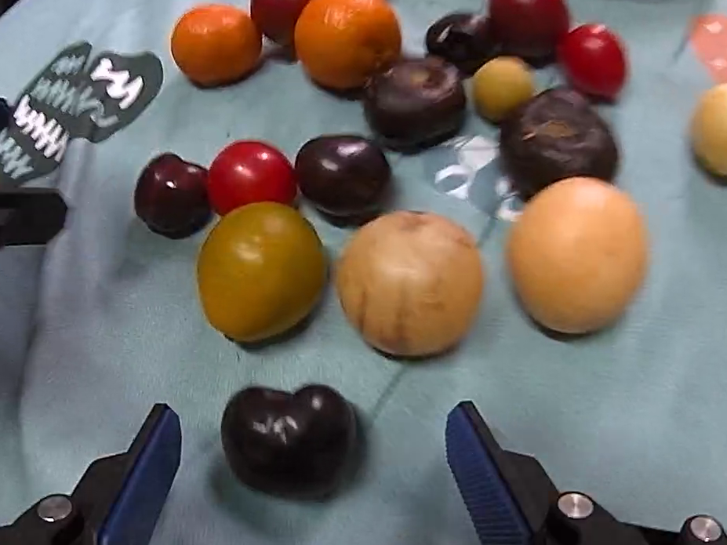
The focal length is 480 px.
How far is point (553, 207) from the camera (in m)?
0.120
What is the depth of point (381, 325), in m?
0.124
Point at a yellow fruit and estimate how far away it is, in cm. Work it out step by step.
Location: (263, 259)
Edges: (200, 300), (319, 241)
Apparent span = √((319 - 200)² + (300 - 241)²) = 133 px
Actual span ≈ 3.8 cm
Distance = focal length × actual span / apparent span = 480 × 3.8 / 133 = 13.7 cm
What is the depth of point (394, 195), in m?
0.169
